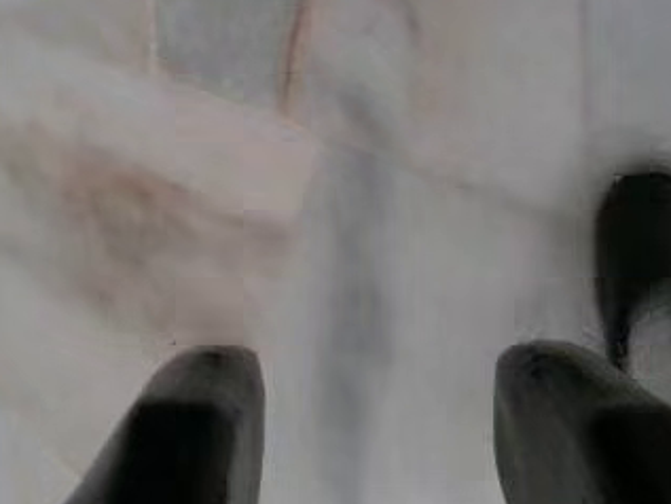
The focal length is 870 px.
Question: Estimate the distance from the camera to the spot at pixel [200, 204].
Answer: 672 millimetres

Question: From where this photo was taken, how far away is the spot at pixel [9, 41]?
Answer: 707 millimetres

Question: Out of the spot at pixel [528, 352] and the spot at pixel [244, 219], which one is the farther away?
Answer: the spot at pixel [244, 219]

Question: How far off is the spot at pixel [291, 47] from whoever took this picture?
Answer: 661 millimetres

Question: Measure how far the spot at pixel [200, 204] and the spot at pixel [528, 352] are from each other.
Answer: 562 millimetres

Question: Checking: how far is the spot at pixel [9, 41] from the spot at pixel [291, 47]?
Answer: 238 millimetres

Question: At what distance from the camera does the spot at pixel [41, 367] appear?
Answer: 697 millimetres

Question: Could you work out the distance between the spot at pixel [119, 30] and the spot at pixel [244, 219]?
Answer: 182 millimetres

